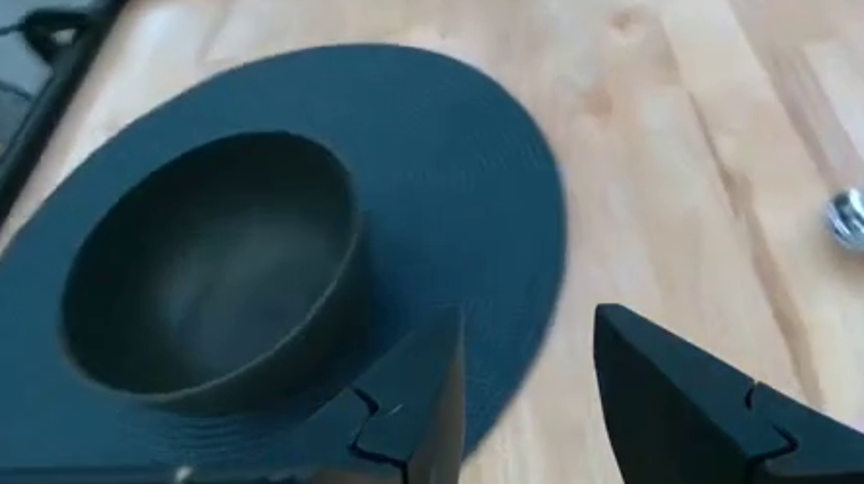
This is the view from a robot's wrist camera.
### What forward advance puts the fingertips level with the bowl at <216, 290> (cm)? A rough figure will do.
20 cm

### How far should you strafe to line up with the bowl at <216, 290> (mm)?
left: 141 mm

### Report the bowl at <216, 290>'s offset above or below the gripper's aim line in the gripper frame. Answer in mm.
down: 92 mm

